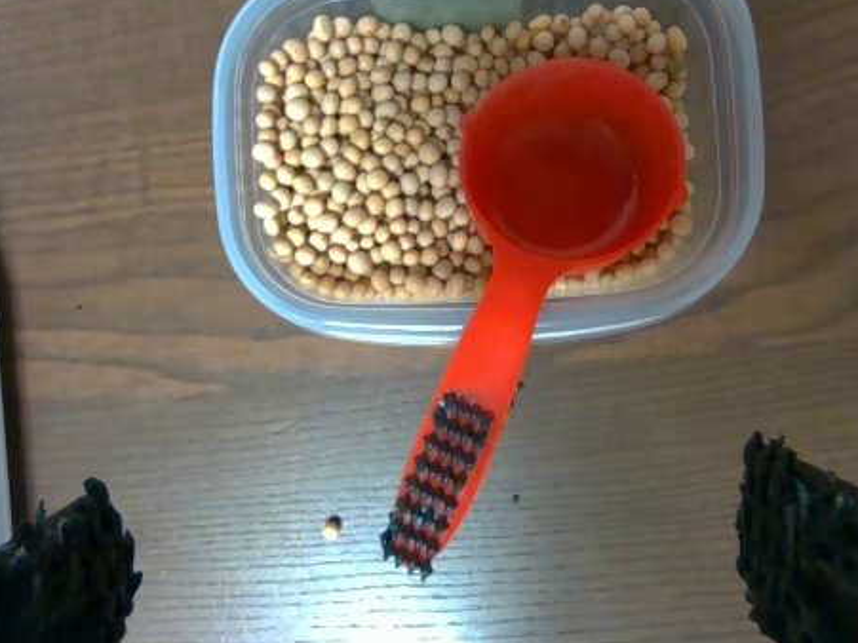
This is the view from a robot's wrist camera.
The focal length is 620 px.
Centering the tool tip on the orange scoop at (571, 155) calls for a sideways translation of 5 cm to the right.
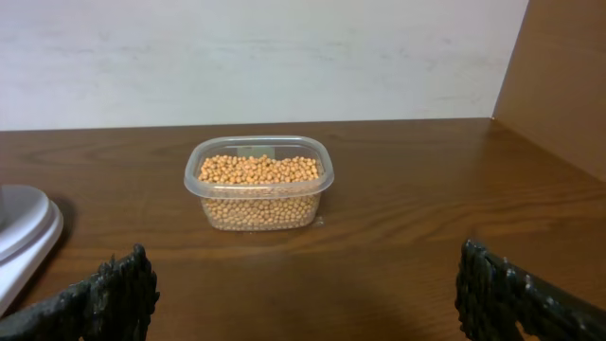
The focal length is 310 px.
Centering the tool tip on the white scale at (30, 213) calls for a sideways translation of 28 cm to the left.
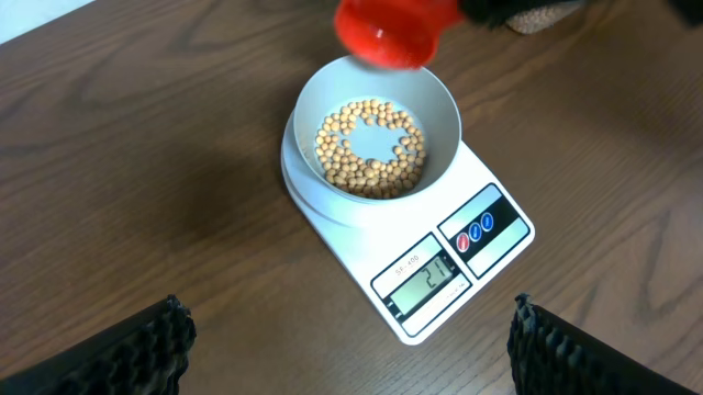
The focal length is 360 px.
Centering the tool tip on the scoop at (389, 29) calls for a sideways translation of 2 cm to the right.
